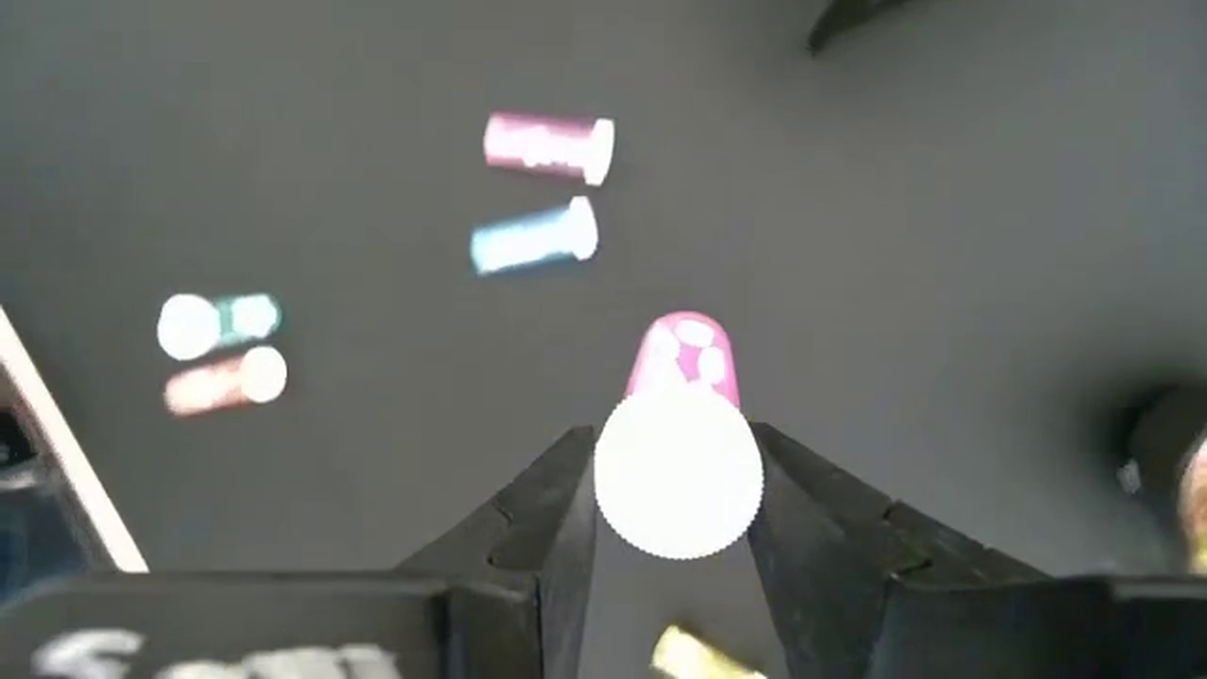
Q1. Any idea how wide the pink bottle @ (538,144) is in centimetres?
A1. 2.9 centimeters

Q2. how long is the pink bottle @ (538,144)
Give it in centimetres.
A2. 7.0 centimeters

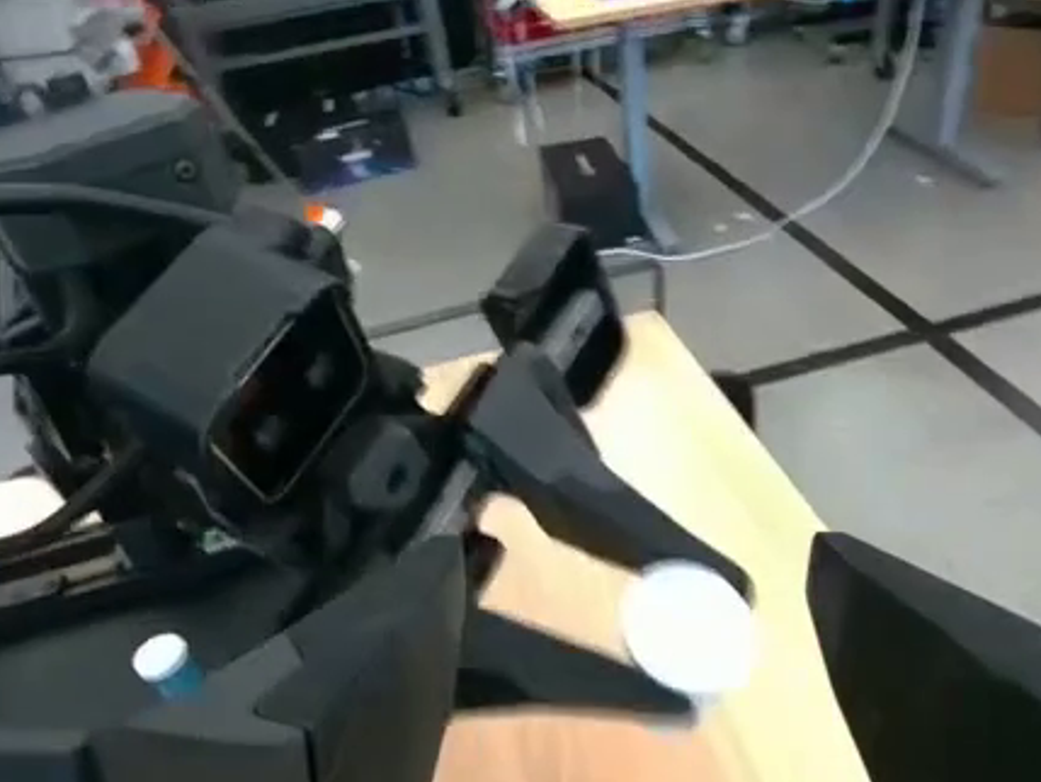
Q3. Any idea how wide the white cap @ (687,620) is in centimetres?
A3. 2.8 centimeters

